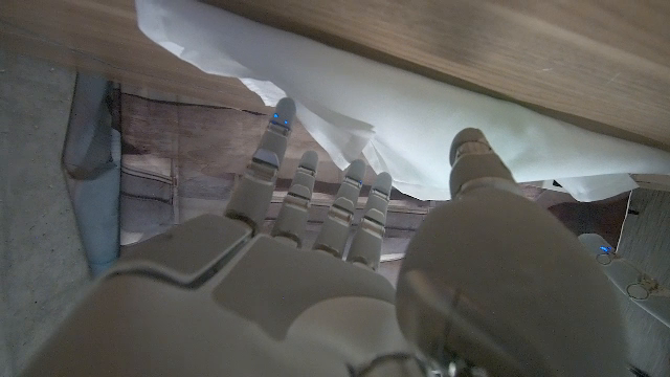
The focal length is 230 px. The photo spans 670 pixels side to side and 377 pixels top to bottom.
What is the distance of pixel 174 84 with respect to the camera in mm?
430

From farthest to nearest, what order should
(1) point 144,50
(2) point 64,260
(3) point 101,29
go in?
(2) point 64,260 > (1) point 144,50 > (3) point 101,29

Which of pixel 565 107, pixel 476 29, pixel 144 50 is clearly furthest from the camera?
pixel 144 50

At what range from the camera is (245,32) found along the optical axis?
120 mm

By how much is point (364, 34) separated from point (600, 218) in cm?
125.6

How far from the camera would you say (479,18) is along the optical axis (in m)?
0.093

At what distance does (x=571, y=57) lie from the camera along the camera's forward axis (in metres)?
0.107

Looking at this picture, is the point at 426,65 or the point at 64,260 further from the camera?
the point at 64,260

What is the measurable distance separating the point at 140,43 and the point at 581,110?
376 mm

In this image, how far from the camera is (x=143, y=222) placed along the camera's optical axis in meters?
0.664

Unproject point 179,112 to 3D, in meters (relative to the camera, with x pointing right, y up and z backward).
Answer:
(-0.446, 0.218, -0.649)

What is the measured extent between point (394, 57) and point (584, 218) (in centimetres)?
118.4

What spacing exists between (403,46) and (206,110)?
0.683 meters

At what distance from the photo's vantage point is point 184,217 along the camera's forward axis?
2.273 feet

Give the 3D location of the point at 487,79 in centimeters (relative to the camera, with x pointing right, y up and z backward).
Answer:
(9.1, 6.7, -14.3)

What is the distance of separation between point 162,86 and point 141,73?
129 mm

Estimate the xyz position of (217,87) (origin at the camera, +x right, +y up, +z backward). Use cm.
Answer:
(-19.5, 16.1, -37.1)

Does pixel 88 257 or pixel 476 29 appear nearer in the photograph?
pixel 476 29

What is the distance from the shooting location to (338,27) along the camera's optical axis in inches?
4.66

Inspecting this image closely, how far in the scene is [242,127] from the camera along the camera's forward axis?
0.661m

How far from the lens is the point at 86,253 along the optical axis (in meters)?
0.623

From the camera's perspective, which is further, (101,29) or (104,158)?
(104,158)

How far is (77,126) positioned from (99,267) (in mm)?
348
